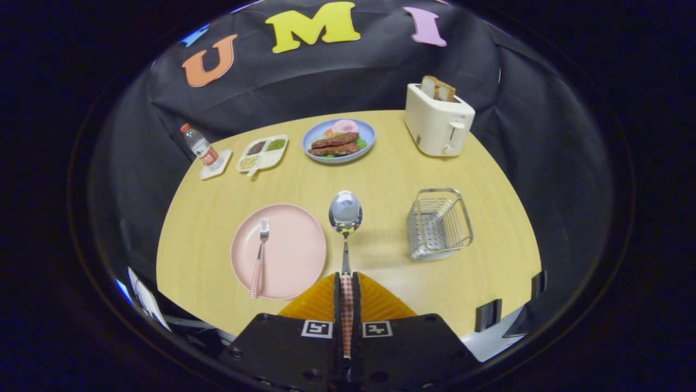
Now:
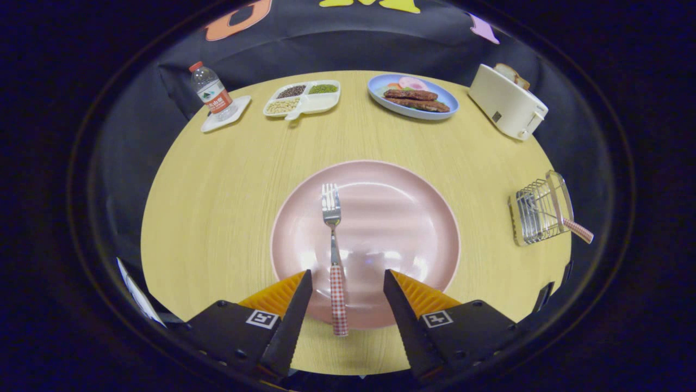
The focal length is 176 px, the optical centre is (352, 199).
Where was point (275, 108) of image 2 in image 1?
[244, 164]
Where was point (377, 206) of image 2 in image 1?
[287, 231]
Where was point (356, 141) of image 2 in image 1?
[286, 189]
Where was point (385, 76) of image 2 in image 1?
[322, 124]
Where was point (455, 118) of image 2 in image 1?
[372, 153]
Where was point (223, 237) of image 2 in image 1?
[213, 248]
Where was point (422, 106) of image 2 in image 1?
[335, 152]
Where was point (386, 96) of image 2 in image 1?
[312, 148]
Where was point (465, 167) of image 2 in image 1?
[364, 198]
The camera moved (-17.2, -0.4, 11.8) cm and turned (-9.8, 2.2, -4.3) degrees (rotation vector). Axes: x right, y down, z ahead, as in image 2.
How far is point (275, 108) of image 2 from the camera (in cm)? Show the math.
Same point in image 1: (244, 164)
Lens distortion: too large to triangulate
Estimated depth ≈ 27.8 cm
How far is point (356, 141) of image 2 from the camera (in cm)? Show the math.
Same point in image 1: (286, 189)
Lens distortion: too large to triangulate
Estimated depth ≈ 25.7 cm
